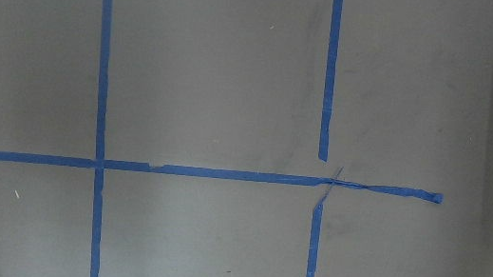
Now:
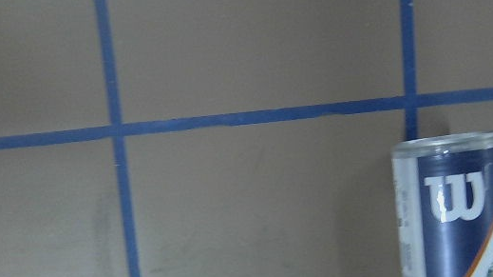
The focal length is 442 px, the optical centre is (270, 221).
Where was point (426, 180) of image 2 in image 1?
out of view
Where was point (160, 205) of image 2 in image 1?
[363, 18]
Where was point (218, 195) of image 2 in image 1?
[410, 18]
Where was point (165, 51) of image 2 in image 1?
out of view
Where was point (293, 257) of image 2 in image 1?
[458, 78]
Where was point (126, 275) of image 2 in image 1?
[324, 71]
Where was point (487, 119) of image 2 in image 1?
out of view
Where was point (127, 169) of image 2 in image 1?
out of view
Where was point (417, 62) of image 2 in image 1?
out of view
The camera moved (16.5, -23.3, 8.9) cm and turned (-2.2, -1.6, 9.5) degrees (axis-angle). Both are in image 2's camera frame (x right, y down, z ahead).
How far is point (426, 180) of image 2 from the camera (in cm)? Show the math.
In image 1: out of view, so can't triangulate
Depth ≈ 30.8 cm
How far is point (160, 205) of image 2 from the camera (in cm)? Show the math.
In image 1: (363, 18)
Lens distortion: small
Without the rotation = (363, 18) rotated by (2.2, 1.6, -9.5) degrees = (341, -18)
Disparity in y = -18 - 205 = -223 px
Pixels from centre = -18 - 221 = -239 px
Depth = (focal length × move down - pixels from centre × move ahead) / disparity = (442 × (-23.3) - (-239) × 8.9) / (-223) = (-10298.6 - (-2127.1)) / (-223) = -8171.5 / (-223) = 36.6 cm
